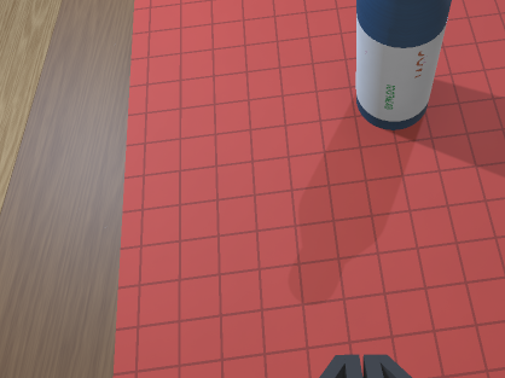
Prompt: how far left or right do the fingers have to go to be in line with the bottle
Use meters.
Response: right 0.047

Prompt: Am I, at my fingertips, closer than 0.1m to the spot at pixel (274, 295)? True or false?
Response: False.

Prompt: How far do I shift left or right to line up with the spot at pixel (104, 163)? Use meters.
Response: left 0.176

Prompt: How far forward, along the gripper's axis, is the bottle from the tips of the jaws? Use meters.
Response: 0.242

